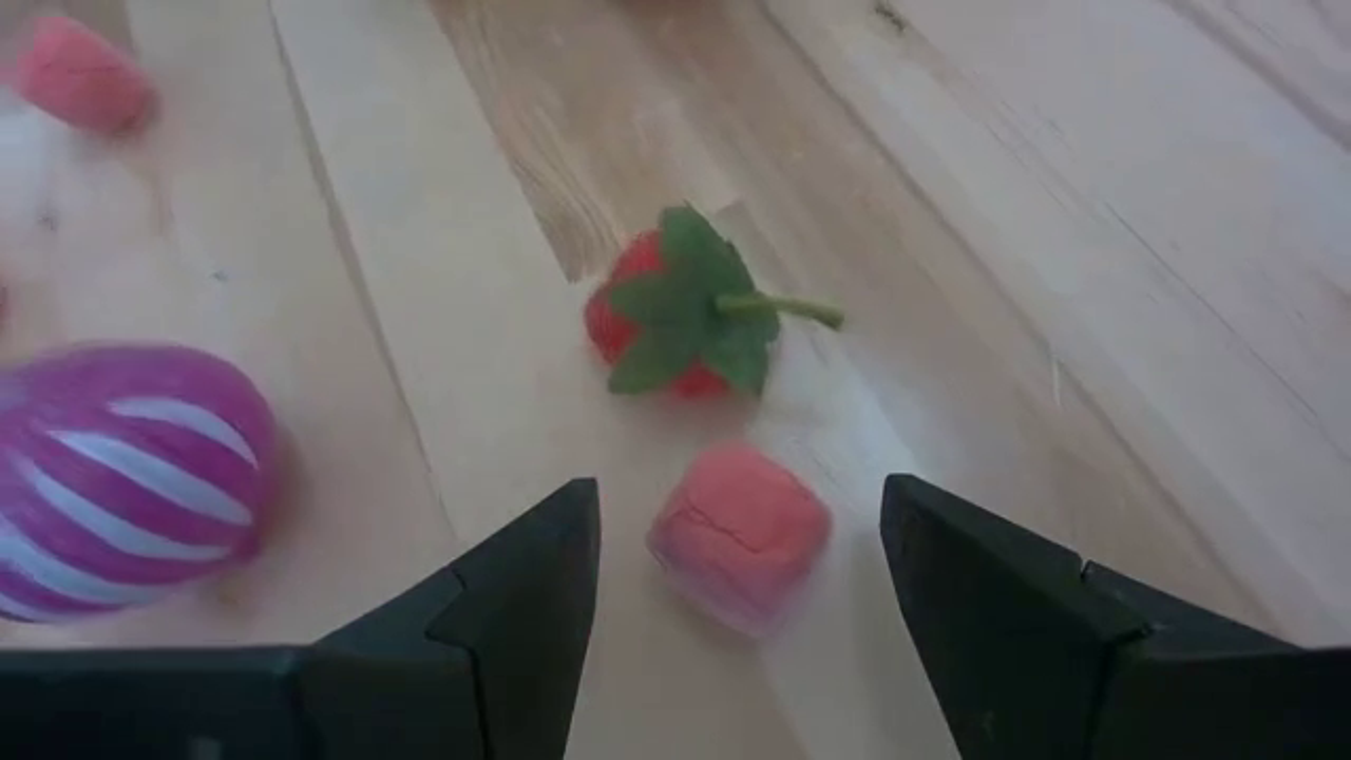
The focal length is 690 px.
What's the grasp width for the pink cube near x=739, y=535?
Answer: Roughly 25 millimeters.
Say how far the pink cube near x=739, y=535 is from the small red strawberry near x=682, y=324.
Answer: Close to 37 millimeters.
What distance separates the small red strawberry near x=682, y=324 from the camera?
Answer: Around 118 millimeters.
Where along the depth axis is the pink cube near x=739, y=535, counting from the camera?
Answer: Roughly 106 millimeters from the viewpoint.
